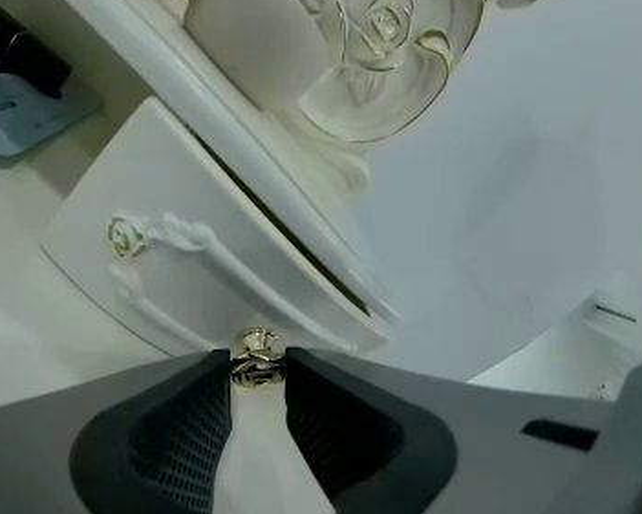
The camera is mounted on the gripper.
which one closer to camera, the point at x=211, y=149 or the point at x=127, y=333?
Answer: point at x=211, y=149
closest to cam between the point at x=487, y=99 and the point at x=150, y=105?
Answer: point at x=150, y=105
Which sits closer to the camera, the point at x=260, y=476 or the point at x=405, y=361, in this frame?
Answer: point at x=260, y=476
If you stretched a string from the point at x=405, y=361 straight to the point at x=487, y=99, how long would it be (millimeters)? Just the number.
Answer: 492
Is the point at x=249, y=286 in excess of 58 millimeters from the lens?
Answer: Yes
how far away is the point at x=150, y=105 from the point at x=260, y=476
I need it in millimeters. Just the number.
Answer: 174
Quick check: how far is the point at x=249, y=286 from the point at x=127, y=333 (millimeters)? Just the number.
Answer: 63
